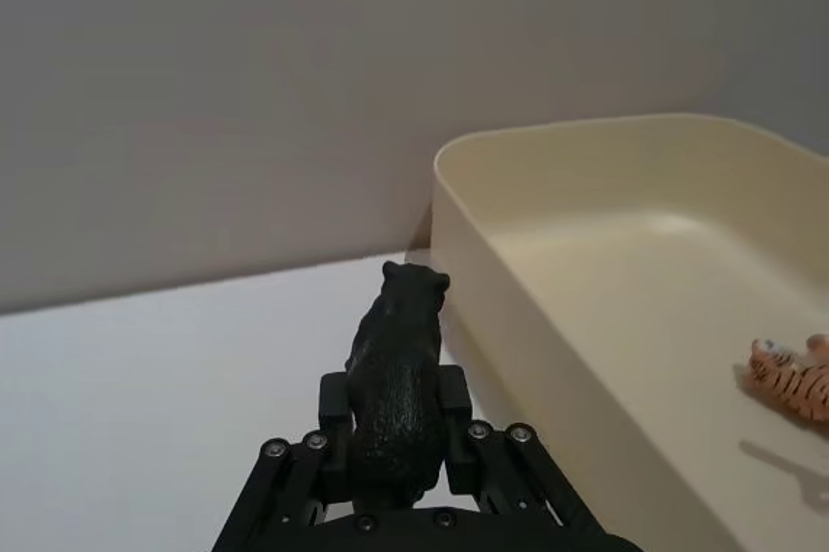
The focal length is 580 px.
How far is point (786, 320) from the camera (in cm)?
34.8
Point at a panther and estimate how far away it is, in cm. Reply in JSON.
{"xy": [397, 362], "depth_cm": 16.1}
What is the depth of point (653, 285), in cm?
36.4
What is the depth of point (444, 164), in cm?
33.0
